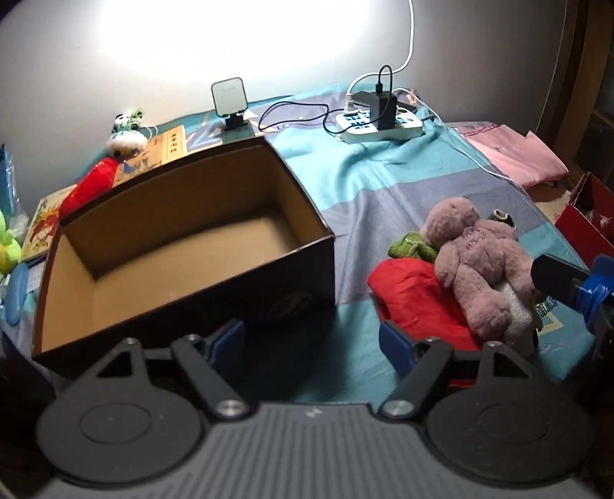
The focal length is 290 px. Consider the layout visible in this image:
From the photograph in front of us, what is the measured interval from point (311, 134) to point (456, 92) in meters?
0.594

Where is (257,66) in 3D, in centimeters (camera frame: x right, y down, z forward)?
(-15.1, -47.9, 60.1)

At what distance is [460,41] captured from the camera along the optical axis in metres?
0.637

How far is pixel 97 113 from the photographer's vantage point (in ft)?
1.690

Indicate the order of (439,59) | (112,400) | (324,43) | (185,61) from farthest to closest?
(439,59) → (324,43) → (185,61) → (112,400)

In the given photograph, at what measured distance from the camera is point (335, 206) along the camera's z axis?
1.343ft

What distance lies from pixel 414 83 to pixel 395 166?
1.434 ft

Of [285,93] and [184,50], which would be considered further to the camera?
[285,93]

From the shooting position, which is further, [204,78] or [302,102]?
[302,102]

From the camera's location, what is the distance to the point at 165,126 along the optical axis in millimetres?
598

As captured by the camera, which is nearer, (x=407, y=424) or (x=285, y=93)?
(x=407, y=424)

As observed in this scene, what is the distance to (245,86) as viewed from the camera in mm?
631

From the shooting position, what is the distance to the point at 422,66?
0.691m

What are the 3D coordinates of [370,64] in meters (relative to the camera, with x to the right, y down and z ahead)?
(0.150, -0.538, 0.664)

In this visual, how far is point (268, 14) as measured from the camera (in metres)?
0.506

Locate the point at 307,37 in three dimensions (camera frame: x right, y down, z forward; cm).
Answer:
(-2.5, -55.7, 57.6)

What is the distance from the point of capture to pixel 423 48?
65.0cm

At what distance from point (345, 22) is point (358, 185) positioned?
1.661 ft

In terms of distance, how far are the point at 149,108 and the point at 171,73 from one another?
109 mm

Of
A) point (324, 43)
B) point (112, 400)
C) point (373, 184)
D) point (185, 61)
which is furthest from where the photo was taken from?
point (324, 43)

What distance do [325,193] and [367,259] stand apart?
14.5 centimetres

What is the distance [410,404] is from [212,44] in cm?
77.1

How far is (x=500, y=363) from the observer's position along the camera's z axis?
75mm
